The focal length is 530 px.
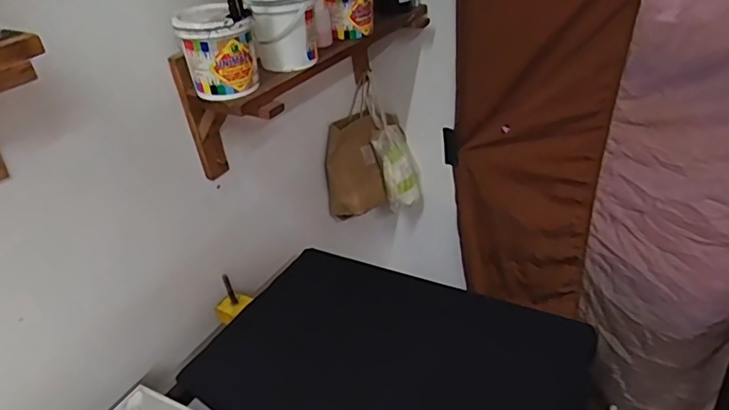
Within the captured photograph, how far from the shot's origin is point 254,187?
1210 millimetres

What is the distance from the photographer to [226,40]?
2.645 feet

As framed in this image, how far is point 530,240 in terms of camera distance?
1.289 meters

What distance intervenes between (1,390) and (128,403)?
0.827 feet

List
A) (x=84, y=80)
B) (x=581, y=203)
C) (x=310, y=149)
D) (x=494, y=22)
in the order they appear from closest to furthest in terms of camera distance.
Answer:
(x=84, y=80) < (x=494, y=22) < (x=581, y=203) < (x=310, y=149)

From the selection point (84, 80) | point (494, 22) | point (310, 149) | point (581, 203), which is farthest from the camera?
point (310, 149)

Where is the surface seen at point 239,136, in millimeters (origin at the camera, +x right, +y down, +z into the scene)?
(-273, -149, 1148)

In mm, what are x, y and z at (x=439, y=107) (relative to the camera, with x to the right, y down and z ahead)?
(197, -256, 1385)

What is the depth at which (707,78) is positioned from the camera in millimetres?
891

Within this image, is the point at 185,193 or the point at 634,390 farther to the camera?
the point at 634,390

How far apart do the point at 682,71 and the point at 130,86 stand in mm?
950

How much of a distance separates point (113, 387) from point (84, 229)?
330 mm

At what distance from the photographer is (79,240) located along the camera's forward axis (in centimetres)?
99.4

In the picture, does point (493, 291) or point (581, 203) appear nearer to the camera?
point (581, 203)

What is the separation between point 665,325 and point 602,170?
35.3cm

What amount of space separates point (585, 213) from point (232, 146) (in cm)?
78.0

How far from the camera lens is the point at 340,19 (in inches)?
40.93

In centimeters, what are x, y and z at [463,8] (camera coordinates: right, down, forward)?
(21.8, -43.5, 116.5)

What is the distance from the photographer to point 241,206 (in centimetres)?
117.5

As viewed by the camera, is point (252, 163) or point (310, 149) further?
point (310, 149)

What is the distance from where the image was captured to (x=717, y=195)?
93.6 cm

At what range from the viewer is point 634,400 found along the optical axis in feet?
4.148

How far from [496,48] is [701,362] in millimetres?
811
